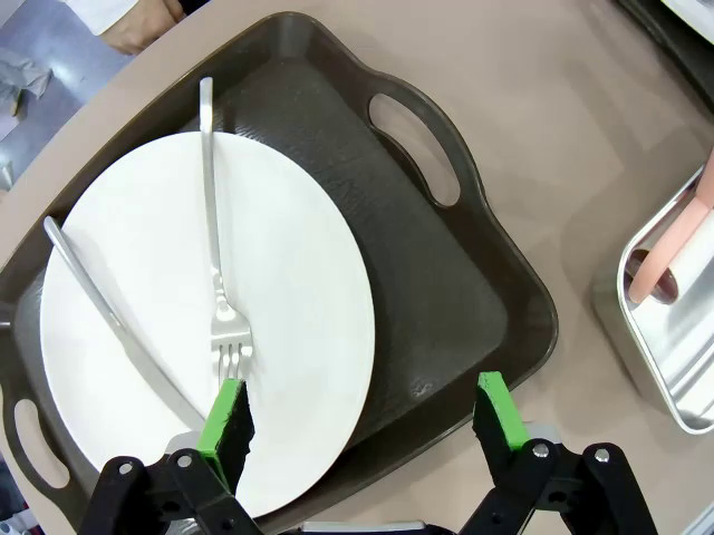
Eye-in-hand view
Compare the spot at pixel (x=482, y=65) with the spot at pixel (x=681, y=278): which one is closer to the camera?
the spot at pixel (x=681, y=278)
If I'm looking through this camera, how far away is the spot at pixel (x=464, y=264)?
9.3 inches
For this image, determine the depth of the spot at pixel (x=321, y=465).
8.4 inches
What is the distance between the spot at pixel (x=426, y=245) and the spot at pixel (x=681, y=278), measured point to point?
6.2 inches
